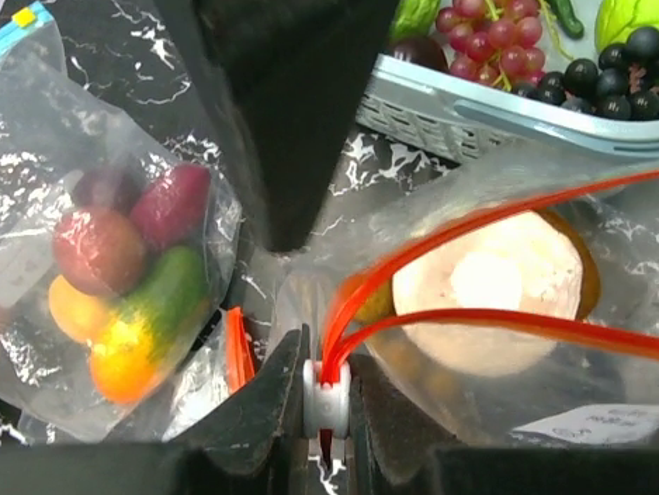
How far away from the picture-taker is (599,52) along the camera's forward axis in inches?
13.71

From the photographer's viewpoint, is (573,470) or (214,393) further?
(214,393)

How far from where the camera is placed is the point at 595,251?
36.3cm

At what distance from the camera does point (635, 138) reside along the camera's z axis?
0.684 feet

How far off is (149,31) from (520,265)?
43.5 cm

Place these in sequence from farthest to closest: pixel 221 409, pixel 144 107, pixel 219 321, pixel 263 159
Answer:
pixel 144 107 → pixel 219 321 → pixel 263 159 → pixel 221 409

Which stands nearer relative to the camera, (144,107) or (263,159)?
(263,159)

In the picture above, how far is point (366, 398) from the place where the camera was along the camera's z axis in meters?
0.097

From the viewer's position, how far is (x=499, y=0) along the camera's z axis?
0.384 meters

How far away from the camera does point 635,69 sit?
1.039ft

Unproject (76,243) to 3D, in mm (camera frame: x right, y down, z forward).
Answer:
(-170, -2, 371)

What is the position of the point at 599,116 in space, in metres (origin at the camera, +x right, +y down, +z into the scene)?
(0.150, -0.073, 0.308)

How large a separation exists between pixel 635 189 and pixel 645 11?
108 mm

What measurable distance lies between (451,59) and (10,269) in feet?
1.118

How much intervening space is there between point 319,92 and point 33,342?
34.4cm

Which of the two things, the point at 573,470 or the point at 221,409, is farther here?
the point at 221,409

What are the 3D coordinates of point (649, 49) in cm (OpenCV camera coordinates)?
(17.6, -10.8, 30.4)

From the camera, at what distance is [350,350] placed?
117 millimetres

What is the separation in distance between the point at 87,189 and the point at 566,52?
34.5 cm

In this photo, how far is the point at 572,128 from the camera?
21.8cm

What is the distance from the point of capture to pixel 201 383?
16.04 inches

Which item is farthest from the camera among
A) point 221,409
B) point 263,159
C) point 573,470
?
point 263,159

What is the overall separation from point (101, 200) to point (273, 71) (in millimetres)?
319
